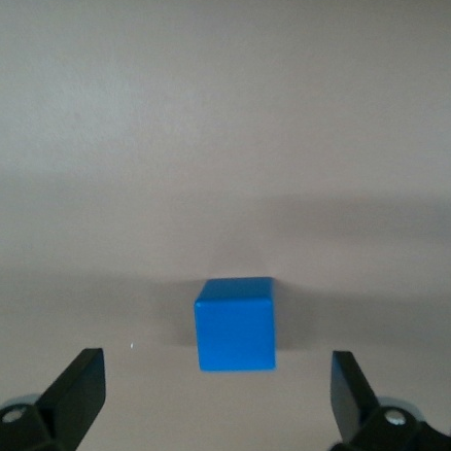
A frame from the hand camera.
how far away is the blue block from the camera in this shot From the lens, the blue block is about 25.6 centimetres away.
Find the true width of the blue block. The blue block measures 5.0 centimetres across.
